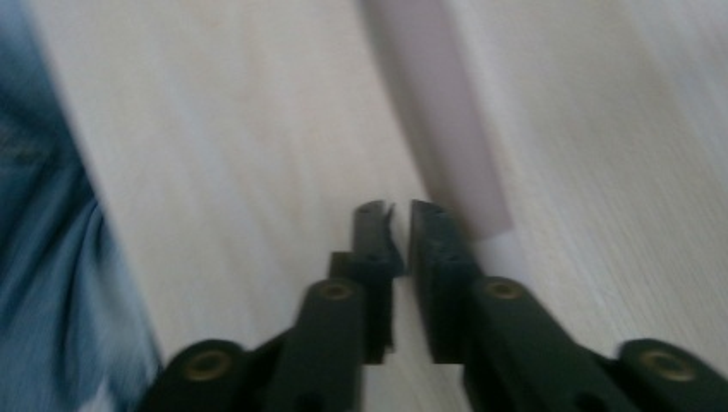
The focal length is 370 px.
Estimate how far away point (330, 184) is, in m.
0.128
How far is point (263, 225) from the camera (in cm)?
13.1
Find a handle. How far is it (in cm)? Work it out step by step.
Location: (455, 129)
Edge pixels: (404, 132), (476, 108)
Apparent span = √((476 − 404)² + (132 − 108)²) = 76 px
Physical span ≈ 2.5 cm
Distance from the camera = focal length × physical span / apparent span = 370 × 2.5 / 76 = 12.2 cm
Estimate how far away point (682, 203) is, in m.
0.118
